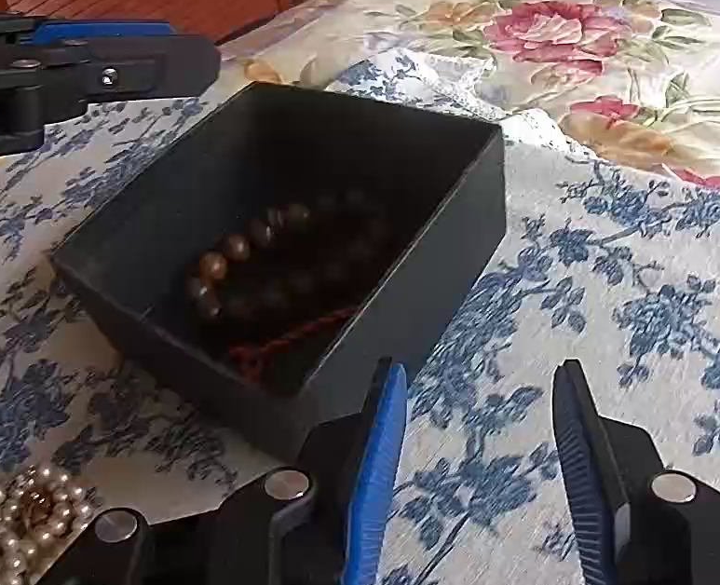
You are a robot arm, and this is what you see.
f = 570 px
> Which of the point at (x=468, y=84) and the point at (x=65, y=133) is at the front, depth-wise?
The point at (x=65, y=133)
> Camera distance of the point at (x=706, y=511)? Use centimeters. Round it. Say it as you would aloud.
Six centimetres
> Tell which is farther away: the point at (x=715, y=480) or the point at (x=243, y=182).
The point at (x=243, y=182)
